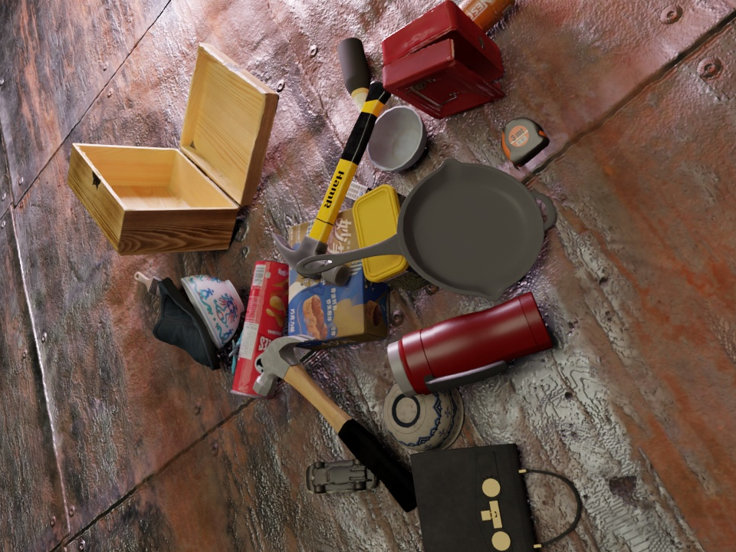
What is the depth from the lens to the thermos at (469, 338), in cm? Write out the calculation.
Opposite edges: (393, 373), (544, 322)
Actual span across the view ~ 20.6 cm
Apparent span = sqrt((544 - 393)**2 + (373 - 322)**2) = 159 px
Focal length ~ 700 px
Distance = focal length * actual span / apparent span = 700 * 20.6 / 159 = 90.7 cm
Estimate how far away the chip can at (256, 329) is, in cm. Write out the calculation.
Opposite edges: (277, 261), (247, 396)
Actual span across the view ~ 23.8 cm
Apparent span = sqrt((277 - 247)**2 + (396 - 261)**2) = 138 px
Distance = focal length * actual span / apparent span = 700 * 23.8 / 138 = 120.7 cm
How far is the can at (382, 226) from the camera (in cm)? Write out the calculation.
Opposite edges: (380, 185), (411, 291)
Actual span across the view ~ 16.3 cm
Apparent span = sqrt((411 - 380)**2 + (291 - 185)**2) = 110 px
Distance = focal length * actual span / apparent span = 700 * 16.3 / 110 = 103.7 cm
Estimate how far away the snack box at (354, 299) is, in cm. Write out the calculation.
Opposite edges: (342, 212), (341, 345)
Actual span across the view ~ 21.3 cm
Apparent span = sqrt((342 - 341)**2 + (345 - 212)**2) = 133 px
Distance = focal length * actual span / apparent span = 700 * 21.3 / 133 = 112.1 cm
